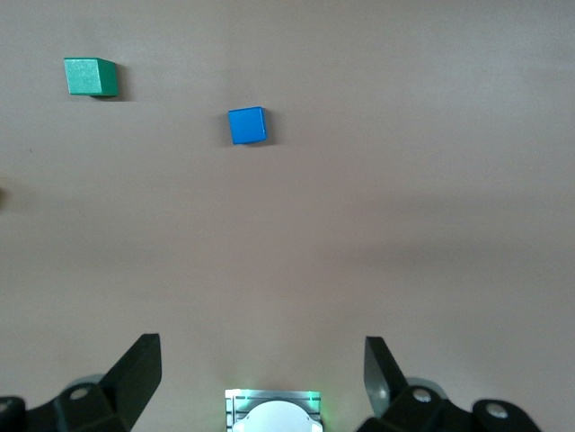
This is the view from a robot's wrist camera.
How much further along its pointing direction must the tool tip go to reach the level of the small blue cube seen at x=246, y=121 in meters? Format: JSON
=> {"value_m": 0.372}
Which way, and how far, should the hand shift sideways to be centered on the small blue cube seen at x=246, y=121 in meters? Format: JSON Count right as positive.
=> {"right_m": -0.049}
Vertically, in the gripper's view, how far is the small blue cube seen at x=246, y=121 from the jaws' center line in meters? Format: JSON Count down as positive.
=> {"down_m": -0.160}
